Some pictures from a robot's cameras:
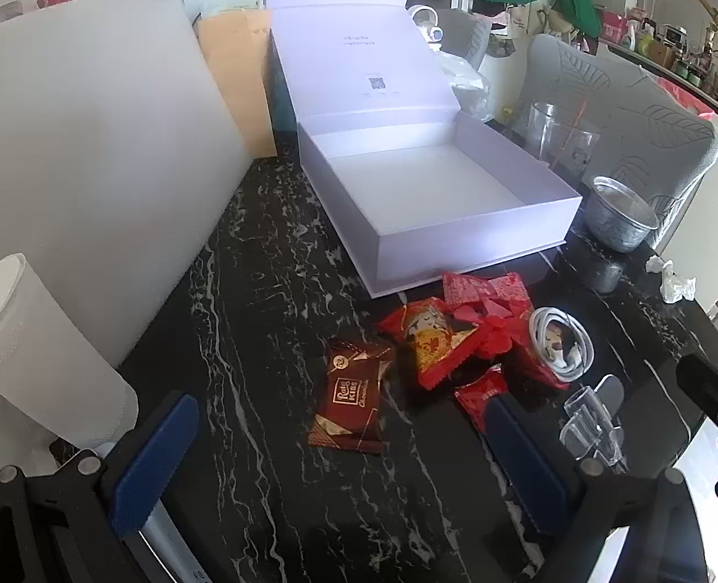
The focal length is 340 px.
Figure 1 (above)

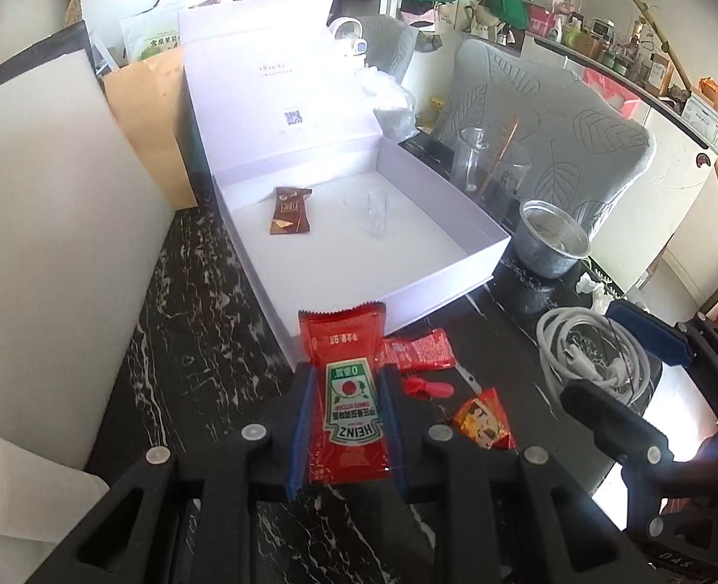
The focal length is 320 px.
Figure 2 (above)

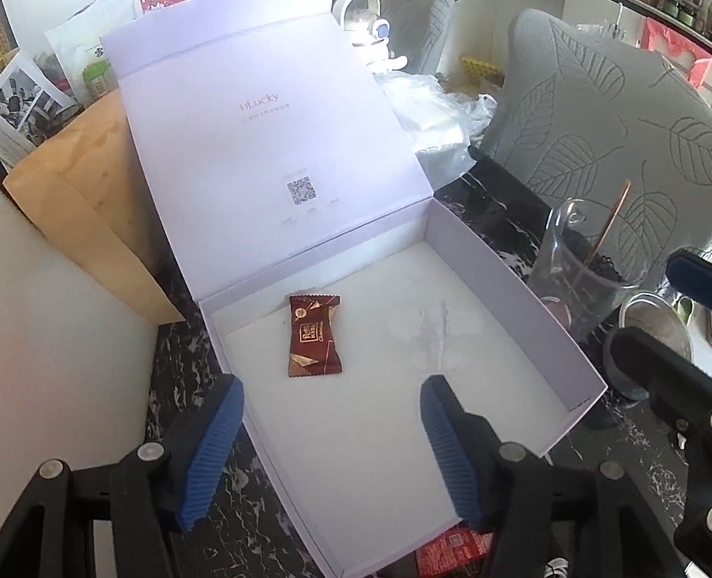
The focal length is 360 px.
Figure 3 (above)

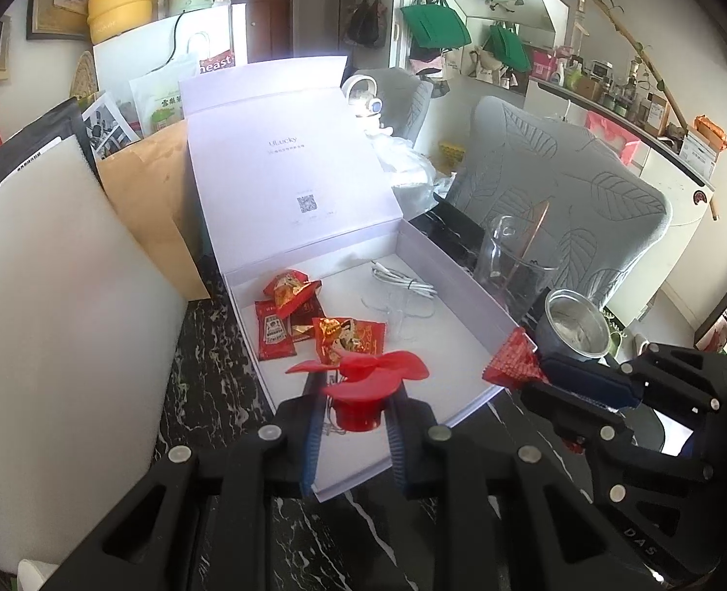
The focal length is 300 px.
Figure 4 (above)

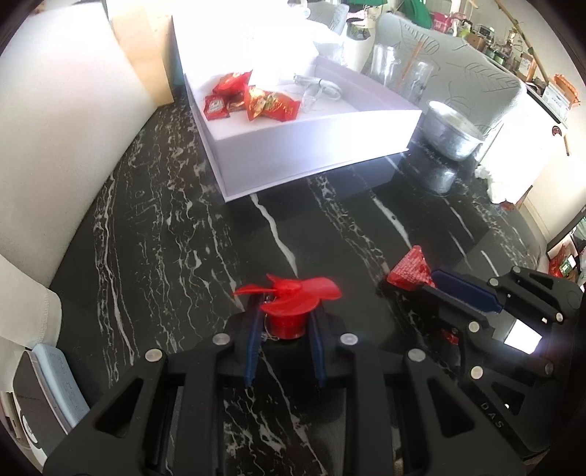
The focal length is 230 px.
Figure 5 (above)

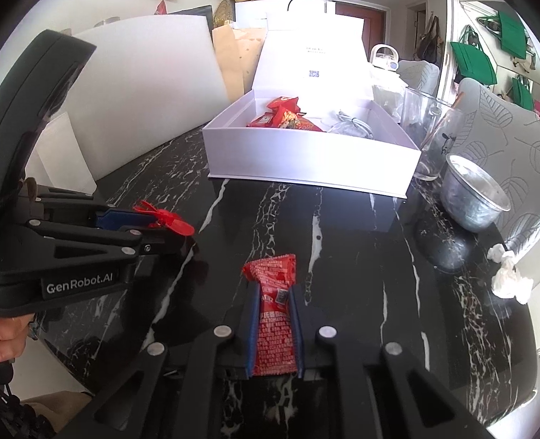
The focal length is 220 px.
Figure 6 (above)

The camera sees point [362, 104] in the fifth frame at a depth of 0.266 meters.
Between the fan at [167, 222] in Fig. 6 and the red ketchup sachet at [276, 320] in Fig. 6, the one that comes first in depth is the red ketchup sachet.
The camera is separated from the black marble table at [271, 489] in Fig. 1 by 0.165 meters.
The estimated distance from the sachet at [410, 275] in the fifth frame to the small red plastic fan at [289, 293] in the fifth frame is 0.081 meters.
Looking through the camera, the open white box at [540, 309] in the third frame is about 0.251 meters away.
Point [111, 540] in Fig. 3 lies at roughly 0.173 meters from the camera.
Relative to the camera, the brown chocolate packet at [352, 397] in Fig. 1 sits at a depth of 0.193 meters.
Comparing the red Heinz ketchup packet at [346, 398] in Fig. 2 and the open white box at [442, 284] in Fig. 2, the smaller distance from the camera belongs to the red Heinz ketchup packet.
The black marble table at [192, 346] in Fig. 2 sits 0.245 meters from the camera.
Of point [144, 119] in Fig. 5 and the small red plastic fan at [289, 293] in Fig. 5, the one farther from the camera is point [144, 119] in Fig. 5.
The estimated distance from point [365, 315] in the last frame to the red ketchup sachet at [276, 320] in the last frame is 0.065 meters.
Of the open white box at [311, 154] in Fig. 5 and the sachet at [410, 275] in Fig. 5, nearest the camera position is the sachet.
